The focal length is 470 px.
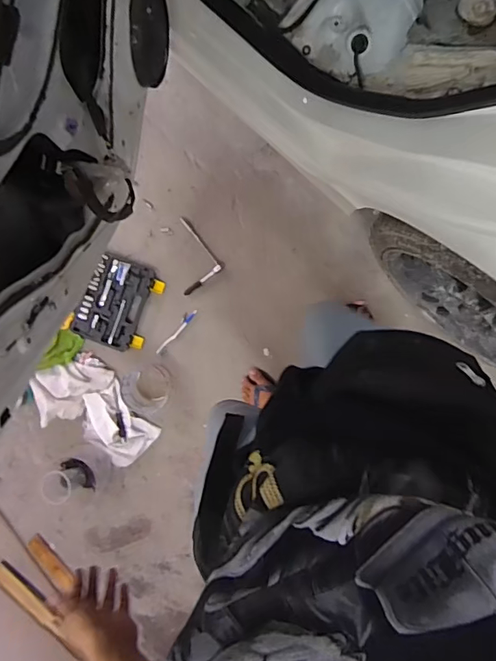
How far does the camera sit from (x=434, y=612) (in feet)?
0.798

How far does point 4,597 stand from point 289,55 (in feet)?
6.124

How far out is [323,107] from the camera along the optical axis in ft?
3.290

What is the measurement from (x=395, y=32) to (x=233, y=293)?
2.593 feet

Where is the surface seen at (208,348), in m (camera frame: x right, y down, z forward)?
(-0.125, 0.057, 1.512)

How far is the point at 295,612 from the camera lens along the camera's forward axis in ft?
0.942

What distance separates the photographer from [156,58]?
926 mm

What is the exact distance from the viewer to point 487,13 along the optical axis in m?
0.990

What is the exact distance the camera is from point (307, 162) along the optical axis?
1.121 m

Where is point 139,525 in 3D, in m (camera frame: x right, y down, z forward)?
(-0.358, 0.641, 1.560)

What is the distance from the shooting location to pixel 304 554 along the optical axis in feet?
1.101

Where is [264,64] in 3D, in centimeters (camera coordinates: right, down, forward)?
(3.7, -59.0, 105.3)

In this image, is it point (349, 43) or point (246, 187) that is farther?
point (246, 187)

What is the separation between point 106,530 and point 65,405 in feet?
1.461

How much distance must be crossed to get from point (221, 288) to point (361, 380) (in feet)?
3.315

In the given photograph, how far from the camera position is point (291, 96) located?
1.047m

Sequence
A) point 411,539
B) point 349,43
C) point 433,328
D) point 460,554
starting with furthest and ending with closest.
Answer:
1. point 433,328
2. point 349,43
3. point 411,539
4. point 460,554

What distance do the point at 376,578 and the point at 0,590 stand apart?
1.777 meters

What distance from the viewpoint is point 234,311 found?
4.888 feet

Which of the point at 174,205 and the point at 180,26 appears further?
the point at 174,205

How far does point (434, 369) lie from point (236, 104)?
94.6 cm

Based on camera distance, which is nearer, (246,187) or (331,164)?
(331,164)

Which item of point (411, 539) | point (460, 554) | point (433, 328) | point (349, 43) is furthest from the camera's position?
point (433, 328)
